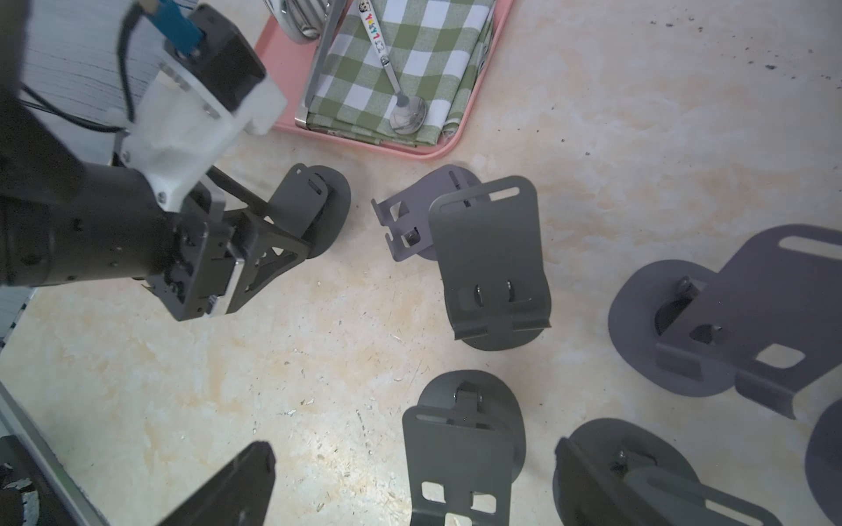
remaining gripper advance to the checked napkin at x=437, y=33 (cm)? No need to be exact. About 31 centimetres.
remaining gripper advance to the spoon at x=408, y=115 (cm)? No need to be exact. About 25 centimetres.
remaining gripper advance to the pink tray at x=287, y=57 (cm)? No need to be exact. About 39 centimetres.
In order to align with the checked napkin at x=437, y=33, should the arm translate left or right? Right.
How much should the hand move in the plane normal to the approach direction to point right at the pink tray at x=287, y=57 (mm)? Left 164 millimetres and up 155 millimetres.
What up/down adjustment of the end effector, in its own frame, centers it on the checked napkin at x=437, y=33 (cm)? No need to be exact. Up 16 centimetres.
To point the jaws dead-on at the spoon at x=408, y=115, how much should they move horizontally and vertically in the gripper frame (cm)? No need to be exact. Left 1 centimetre and up 9 centimetres.
